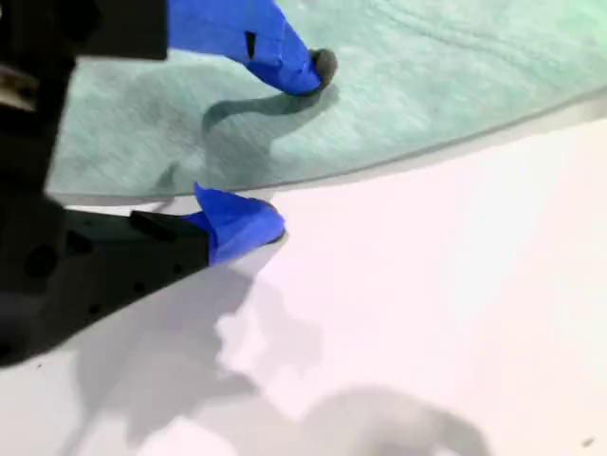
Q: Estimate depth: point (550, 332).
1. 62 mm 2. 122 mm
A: 2.
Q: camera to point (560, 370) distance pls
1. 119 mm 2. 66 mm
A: 1.
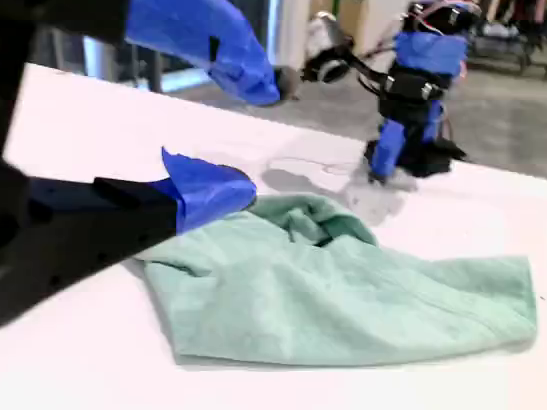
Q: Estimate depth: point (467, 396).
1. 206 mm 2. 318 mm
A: 1.
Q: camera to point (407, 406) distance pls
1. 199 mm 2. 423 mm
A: 1.
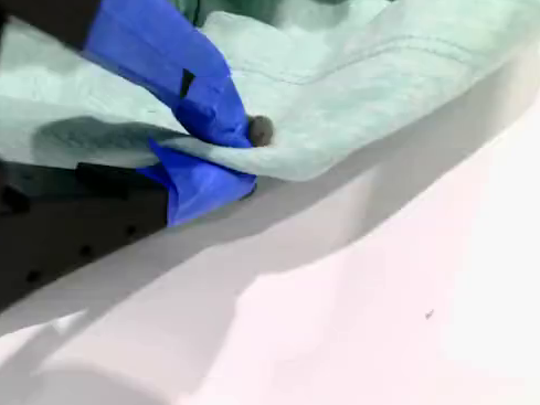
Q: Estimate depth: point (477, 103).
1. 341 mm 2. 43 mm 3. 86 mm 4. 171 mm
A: 4.
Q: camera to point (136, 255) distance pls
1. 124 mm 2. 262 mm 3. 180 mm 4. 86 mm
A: 3.
